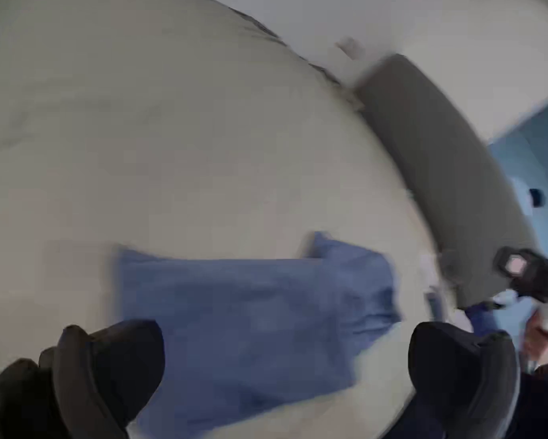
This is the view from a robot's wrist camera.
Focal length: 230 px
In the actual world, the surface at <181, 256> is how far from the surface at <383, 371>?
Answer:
0.286 metres
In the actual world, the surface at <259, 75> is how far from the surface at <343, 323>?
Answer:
0.481 metres
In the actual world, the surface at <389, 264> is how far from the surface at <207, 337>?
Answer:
0.297 metres
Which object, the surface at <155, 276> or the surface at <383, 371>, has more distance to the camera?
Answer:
the surface at <383, 371>
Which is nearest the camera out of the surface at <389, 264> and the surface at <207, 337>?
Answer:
the surface at <207, 337>
